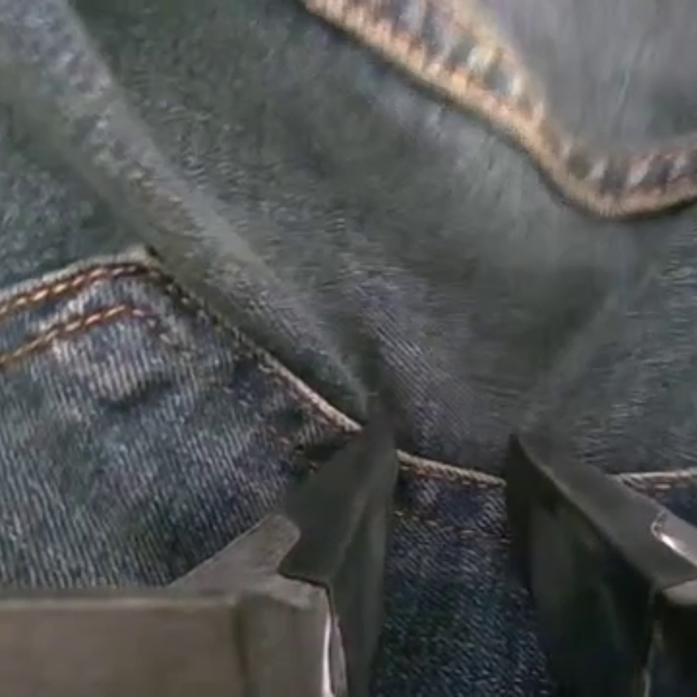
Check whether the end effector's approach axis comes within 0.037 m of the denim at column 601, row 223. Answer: no
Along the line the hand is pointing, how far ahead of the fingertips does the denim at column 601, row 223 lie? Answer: 2.3 cm
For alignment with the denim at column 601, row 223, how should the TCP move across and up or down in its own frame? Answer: right by 3.0 cm; up by 3.8 cm
